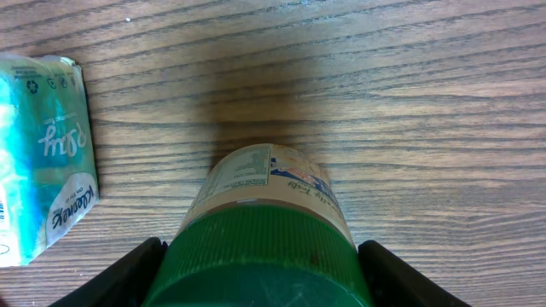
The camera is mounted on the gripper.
fingertips—the teal packet distance (centimeters)?

9.0

